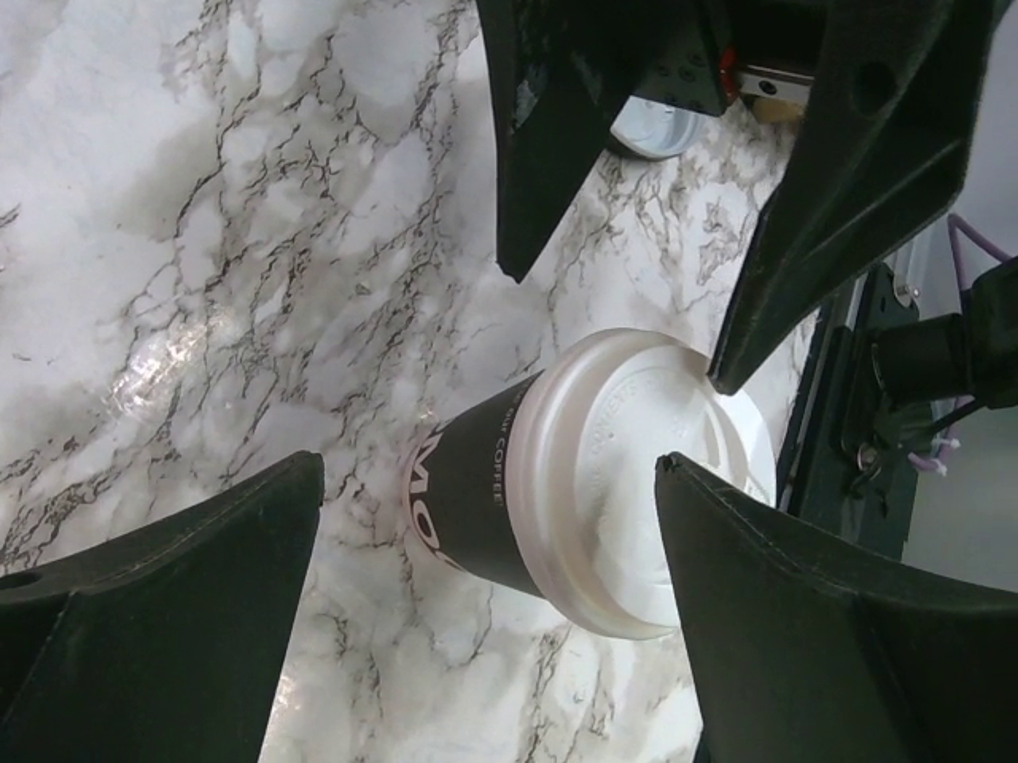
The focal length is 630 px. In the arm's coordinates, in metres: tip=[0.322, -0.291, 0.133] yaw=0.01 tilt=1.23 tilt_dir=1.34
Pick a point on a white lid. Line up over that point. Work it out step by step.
White lid: pixel (627, 398)
Spot straight below the gripper: (333, 505)
Offset right in the image ≈ 0.037 m
Offset up in the image ≈ 0.021 m
Image right, in the arm's axes = (cos(yaw), sin(yaw)) = (cos(0.01), sin(0.01)) = (1.000, 0.010)
Image up, in the arm's axes = (-sin(yaw), cos(yaw)) = (-0.010, 1.000)
Move = offset right · image right + offset up · image up = 0.037 · (1.000, 0.010) + 0.021 · (-0.010, 1.000) = (0.037, 0.021) m
Target = tip + move = (0.322, -0.291) + (0.037, 0.021) = (0.359, -0.270) m
Length of the move = √(0.037² + 0.021²) = 0.043 m
Lined up before moving (within 0.02 m)? 0.043 ≥ 0.02, so no
